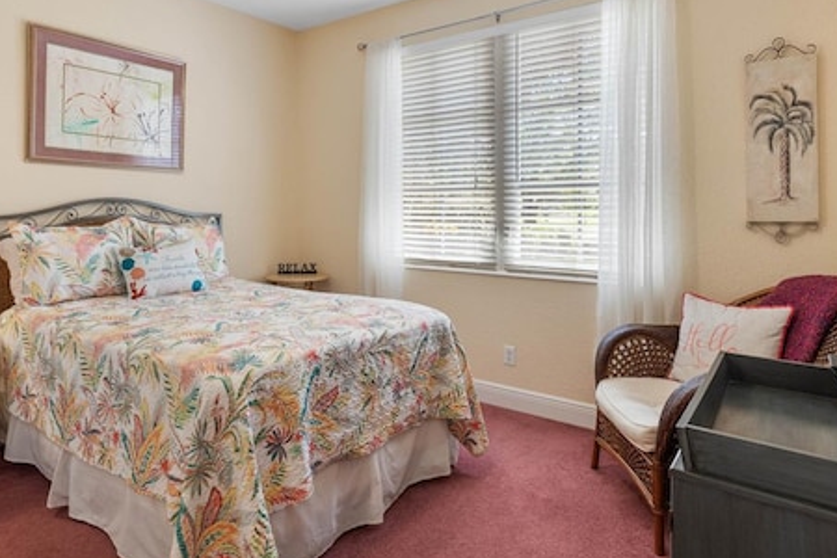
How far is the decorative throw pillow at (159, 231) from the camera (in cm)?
326.0
